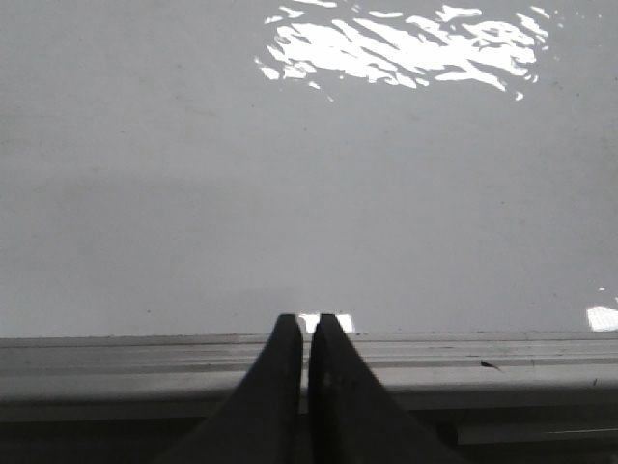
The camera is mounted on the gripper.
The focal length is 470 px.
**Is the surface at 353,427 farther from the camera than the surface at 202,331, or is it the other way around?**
The surface at 202,331.

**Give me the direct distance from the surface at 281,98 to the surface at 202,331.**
3.3 inches.

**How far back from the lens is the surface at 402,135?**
6.7 inches.

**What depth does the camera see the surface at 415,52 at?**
6.9 inches.

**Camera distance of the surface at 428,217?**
6.6 inches.

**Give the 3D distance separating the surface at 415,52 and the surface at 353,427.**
5.6 inches.

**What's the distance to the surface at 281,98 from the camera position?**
6.6 inches.

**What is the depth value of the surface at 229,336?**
6.1 inches.

